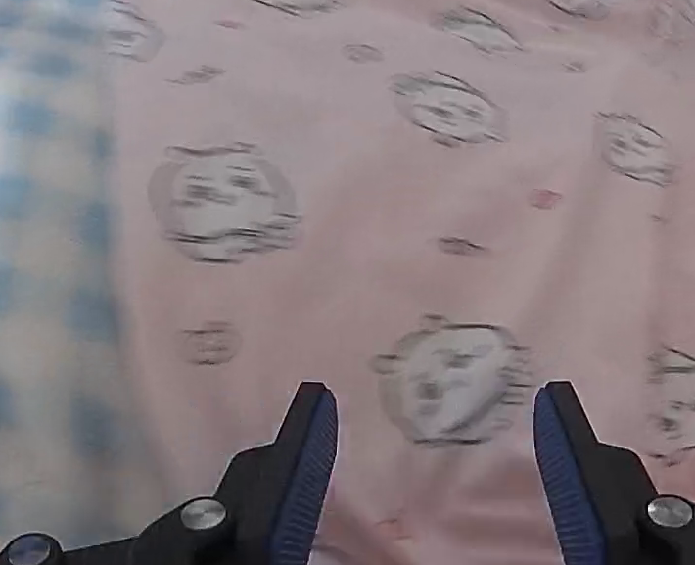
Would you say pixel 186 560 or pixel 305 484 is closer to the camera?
pixel 186 560

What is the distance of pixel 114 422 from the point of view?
5.33 inches

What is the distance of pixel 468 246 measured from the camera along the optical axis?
0.18 metres

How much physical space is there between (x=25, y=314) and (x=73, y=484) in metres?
0.04

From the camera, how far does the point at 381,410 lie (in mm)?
148

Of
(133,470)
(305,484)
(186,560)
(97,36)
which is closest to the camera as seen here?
(186,560)

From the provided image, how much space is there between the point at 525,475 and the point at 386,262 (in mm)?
69

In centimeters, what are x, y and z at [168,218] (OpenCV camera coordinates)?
(-5.0, -1.7, 16.4)

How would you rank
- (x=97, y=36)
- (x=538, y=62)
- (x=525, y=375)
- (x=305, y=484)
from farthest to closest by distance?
1. (x=538, y=62)
2. (x=97, y=36)
3. (x=525, y=375)
4. (x=305, y=484)

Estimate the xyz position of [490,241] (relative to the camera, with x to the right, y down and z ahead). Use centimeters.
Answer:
(4.3, -1.2, 17.9)

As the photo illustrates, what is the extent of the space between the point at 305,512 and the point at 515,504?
0.240 feet

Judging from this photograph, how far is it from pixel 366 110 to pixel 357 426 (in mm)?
110

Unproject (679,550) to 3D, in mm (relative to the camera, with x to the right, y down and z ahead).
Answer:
(40, 35, 62)

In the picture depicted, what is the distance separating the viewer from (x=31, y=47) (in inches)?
7.48

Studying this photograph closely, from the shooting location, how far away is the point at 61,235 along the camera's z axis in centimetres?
15.4

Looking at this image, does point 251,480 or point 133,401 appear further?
point 133,401

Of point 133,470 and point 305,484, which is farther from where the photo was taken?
point 133,470

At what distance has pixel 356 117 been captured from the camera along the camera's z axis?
200mm

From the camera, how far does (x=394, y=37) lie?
235 millimetres

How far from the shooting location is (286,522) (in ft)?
0.26

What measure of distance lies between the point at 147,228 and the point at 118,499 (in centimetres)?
7.3

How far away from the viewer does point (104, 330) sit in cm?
14.5
